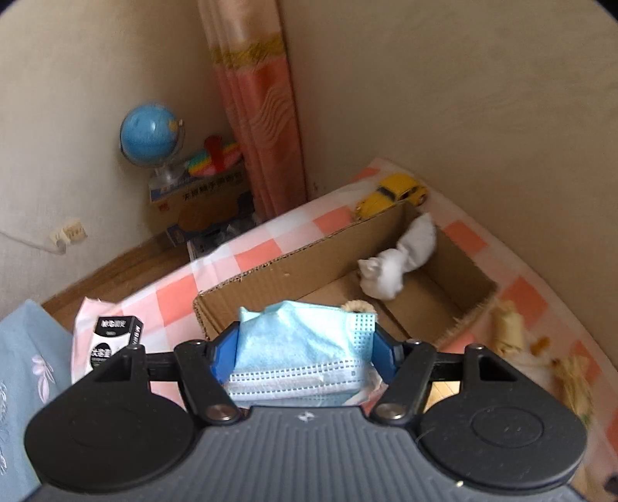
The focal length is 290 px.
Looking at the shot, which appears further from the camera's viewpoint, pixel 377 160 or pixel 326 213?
pixel 377 160

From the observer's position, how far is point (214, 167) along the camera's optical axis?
0.86 m

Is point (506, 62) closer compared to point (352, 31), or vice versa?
point (506, 62)

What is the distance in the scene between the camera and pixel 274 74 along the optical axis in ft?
1.92

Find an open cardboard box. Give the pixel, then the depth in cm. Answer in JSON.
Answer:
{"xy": [278, 270], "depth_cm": 25.5}

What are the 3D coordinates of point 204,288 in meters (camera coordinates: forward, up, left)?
(0.324, -0.033, 0.119)

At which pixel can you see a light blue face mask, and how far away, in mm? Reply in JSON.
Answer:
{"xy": [297, 348], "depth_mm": 124}

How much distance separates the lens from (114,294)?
1.05 metres

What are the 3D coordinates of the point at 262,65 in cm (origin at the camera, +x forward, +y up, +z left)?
(54.9, 44.9, 9.9)

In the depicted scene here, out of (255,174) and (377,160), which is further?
(255,174)

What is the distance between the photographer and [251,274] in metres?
0.24

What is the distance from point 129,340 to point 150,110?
72.6 cm

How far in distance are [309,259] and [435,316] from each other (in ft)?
0.45

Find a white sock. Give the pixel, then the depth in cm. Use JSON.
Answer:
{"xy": [398, 263], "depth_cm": 26.0}

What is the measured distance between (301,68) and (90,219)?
96.4 cm

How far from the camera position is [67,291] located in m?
1.00

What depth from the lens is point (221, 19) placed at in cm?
43.3

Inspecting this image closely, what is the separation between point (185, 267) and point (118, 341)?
0.13 m

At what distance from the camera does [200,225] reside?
0.94 m

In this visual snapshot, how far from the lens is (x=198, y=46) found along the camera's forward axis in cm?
73.6
